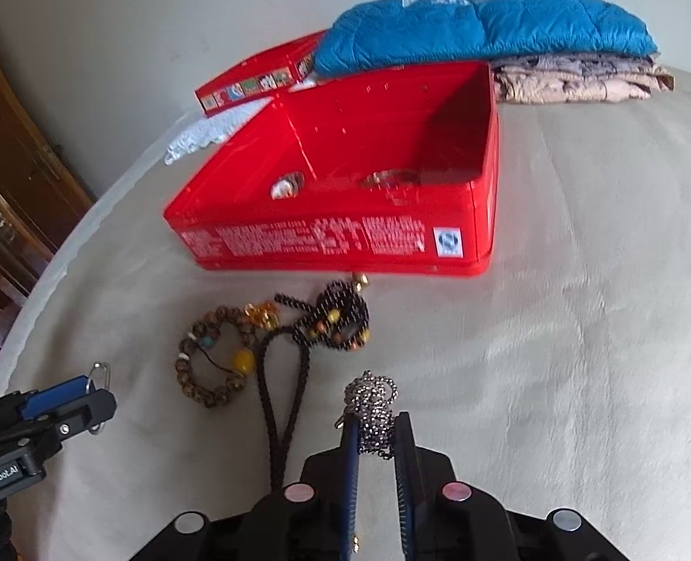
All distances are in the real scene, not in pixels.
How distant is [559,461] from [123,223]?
615 mm

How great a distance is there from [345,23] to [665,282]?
535 millimetres

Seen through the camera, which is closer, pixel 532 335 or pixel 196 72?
pixel 532 335

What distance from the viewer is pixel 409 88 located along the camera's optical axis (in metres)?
0.346

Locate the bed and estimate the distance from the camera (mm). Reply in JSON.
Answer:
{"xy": [640, 371], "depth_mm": 137}

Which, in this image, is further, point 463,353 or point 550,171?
point 550,171

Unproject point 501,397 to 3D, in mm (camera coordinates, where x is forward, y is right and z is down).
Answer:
(159, 77, 56)

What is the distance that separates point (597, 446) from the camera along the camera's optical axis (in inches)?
4.90

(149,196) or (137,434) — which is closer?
(137,434)

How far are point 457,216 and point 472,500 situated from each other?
14.7 centimetres

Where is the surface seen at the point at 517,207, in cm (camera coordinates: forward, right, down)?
(23.9, 12.3, -5.7)

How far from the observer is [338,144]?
1.290 ft

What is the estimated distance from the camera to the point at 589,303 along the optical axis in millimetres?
172

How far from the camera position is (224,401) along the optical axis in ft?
0.686

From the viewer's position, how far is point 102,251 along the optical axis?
0.465 meters

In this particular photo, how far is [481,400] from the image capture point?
16.1 centimetres

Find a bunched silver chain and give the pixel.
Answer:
[373,407]

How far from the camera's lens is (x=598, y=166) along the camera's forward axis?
0.245m

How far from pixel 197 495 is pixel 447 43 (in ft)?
1.704

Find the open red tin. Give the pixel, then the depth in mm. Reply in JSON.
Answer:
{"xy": [352, 237], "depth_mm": 220}
